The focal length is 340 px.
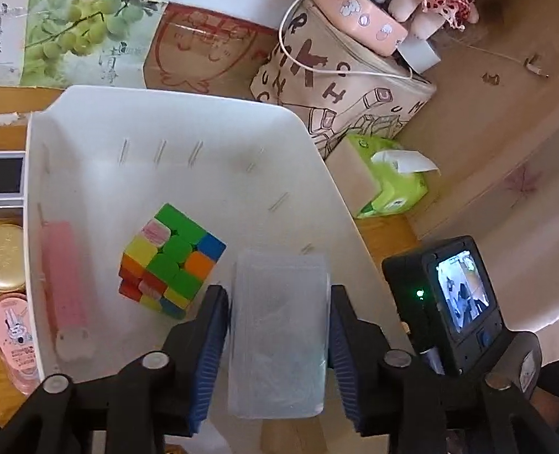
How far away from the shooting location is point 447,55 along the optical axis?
41.3 centimetres

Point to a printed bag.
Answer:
[343, 94]

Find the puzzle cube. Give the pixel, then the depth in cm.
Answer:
[171,269], 22.2 cm

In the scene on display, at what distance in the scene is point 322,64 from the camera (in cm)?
35.9

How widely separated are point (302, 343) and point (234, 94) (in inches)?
16.85

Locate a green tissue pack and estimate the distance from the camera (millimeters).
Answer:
(387, 182), 416 millimeters

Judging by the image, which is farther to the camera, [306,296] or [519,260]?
[519,260]

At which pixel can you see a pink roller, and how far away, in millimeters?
[64,281], 210 millimeters

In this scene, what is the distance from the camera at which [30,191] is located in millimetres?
162

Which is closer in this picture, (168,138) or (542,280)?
(168,138)

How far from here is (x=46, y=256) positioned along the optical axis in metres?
0.207

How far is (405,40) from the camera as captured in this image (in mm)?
366

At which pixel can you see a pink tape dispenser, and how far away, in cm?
[12, 331], 17.0 cm

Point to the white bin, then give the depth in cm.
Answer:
(326, 184), 31.1 cm

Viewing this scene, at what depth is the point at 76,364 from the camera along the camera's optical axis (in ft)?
0.657

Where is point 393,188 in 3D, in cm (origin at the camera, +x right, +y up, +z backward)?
(14.8, 4.8, -42.2)

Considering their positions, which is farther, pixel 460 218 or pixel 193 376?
pixel 460 218

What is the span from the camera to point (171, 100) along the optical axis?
264 millimetres

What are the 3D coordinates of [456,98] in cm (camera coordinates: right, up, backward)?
(26.1, 18.5, -42.4)

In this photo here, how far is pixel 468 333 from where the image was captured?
0.184 metres

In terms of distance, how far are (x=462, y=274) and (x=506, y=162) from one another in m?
0.293

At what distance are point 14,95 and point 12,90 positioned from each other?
0.010 meters

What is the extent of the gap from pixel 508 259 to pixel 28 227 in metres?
0.556
